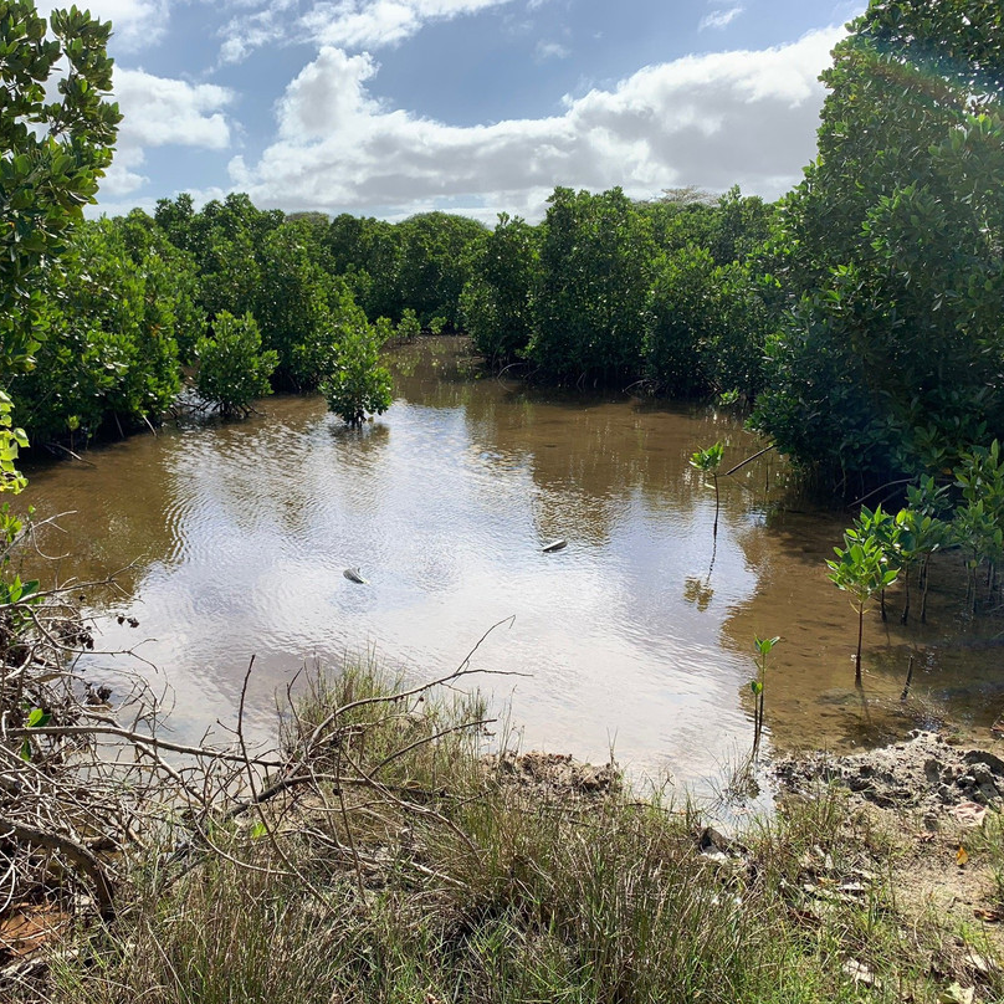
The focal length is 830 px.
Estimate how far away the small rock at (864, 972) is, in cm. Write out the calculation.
Endpoints: (843, 964), (880, 985)
Real size ≈ 13.2 cm
Apparent size = sqrt((880 - 843)^2 + (985 - 964)^2) = 43 px
Distance from the camera = focal length * real size / apparent size = 830 * 13.2 / 43 = 254.8 cm
